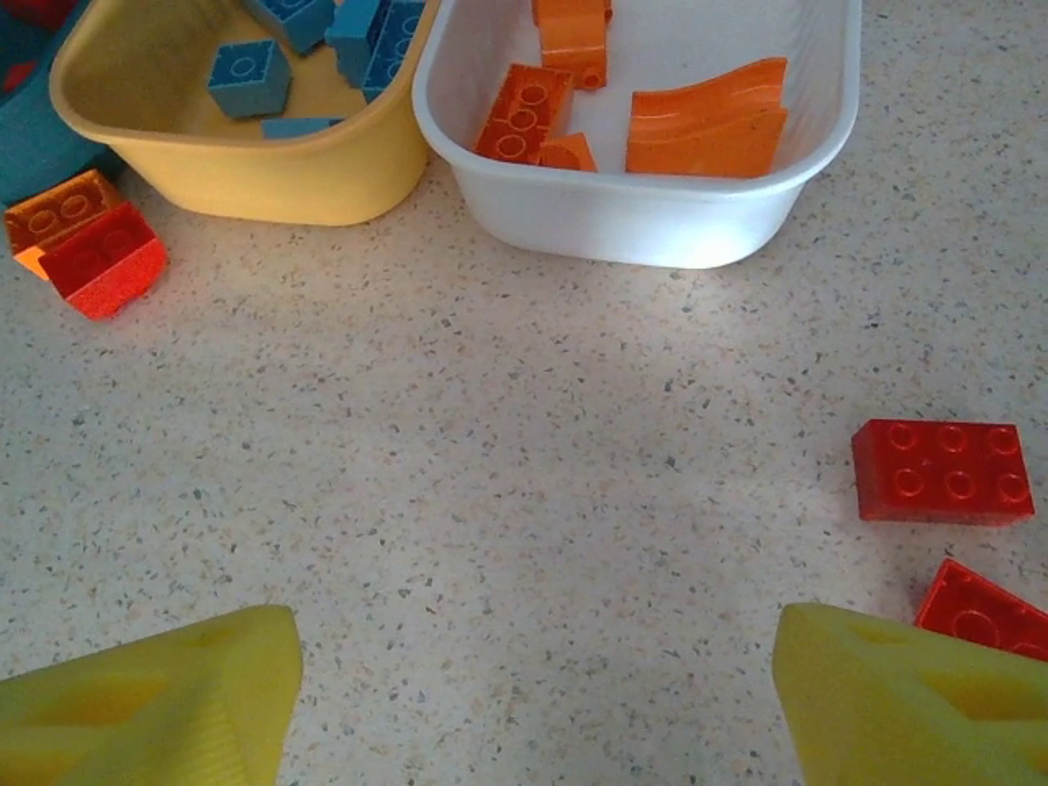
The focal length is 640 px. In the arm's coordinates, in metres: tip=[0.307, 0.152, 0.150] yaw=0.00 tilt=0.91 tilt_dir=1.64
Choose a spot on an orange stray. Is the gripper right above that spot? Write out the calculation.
Orange stray: at (58, 210)
Where the gripper would land: (574, 678)
Offset right in the image ~ -0.242 m
Offset up in the image ~ 0.210 m
Image right, in the arm's axes = (cos(yaw), sin(yaw)) = (cos(0.00), sin(0.00)) = (1.000, 0.000)
Image up, in the arm's axes = (-sin(yaw), cos(yaw)) = (0.000, 1.000)
Move = offset right * image right + offset up * image up = -0.242 * (1.000, 0.000) + 0.210 * (0.000, 1.000) = (-0.242, 0.210) m
Goal = tip + move = (0.307, 0.152) + (-0.242, 0.210) = (0.065, 0.362) m
Distance to move = sqrt((-0.242)**2 + 0.210**2) = 0.320 m
Lined up (within 0.02 m)? 0.320 >= 0.02, so no
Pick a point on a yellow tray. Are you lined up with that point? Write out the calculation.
Yellow tray: at (246, 177)
Where the gripper would land: (574, 678)
Offset right in the image ~ -0.127 m
Offset up in the image ~ 0.191 m
Image right, in the arm's axes = (cos(yaw), sin(yaw)) = (cos(0.00), sin(0.00)) = (1.000, 0.000)
Image up, in the arm's axes = (-sin(yaw), cos(yaw)) = (0.000, 1.000)
Move = offset right * image right + offset up * image up = -0.127 * (1.000, 0.000) + 0.191 * (0.000, 1.000) = (-0.127, 0.191) m
Goal = tip + move = (0.307, 0.152) + (-0.127, 0.191) = (0.180, 0.343) m
Distance to move = sqrt((-0.127)**2 + 0.191**2) = 0.229 m
Lined up (within 0.02 m)? 0.229 >= 0.02, so no
